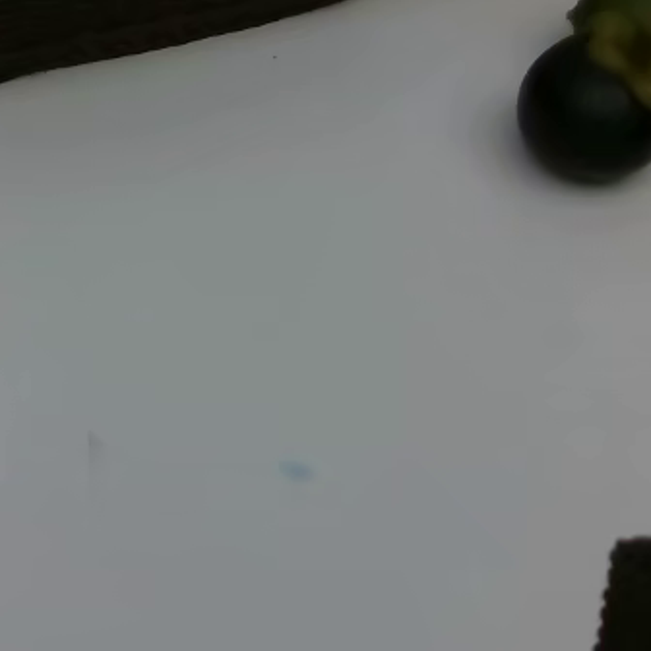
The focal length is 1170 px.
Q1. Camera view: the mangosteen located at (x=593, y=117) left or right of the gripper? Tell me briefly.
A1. Right, that's it.

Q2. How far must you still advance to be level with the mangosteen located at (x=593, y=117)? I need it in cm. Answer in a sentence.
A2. That'd be 35.4 centimetres.

